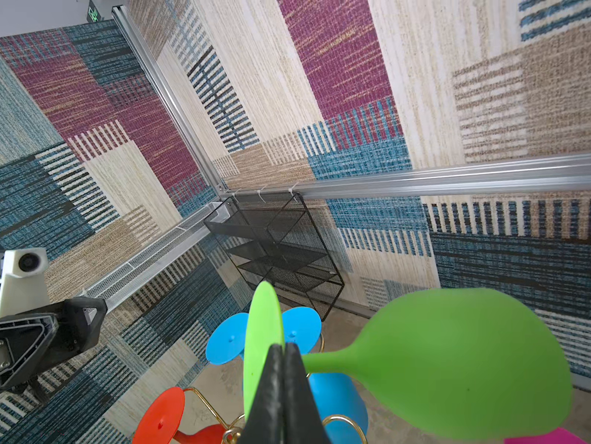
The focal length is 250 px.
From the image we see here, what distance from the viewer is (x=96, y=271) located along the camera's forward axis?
64.9 centimetres

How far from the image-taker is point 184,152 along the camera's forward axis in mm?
804

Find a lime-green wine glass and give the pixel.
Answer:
(470, 361)

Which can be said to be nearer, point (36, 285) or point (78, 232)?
point (36, 285)

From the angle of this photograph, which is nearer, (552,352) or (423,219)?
(552,352)

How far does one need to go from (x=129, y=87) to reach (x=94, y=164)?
0.765 ft

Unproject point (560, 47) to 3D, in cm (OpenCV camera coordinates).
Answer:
(27.0, -16.7, 26.8)

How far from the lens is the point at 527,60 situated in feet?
0.94

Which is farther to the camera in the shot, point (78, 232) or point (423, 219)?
point (78, 232)

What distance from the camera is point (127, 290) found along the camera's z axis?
2.052ft

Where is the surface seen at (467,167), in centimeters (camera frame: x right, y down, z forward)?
(23.4, -7.0, 35.3)

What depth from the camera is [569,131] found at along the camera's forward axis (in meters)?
0.30

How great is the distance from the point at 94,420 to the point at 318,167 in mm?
865

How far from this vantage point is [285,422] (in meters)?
0.07

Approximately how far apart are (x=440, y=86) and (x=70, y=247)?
0.85 m

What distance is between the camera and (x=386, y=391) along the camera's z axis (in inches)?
5.38

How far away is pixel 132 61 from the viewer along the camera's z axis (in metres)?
0.69

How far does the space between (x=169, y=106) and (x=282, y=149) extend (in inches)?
16.52
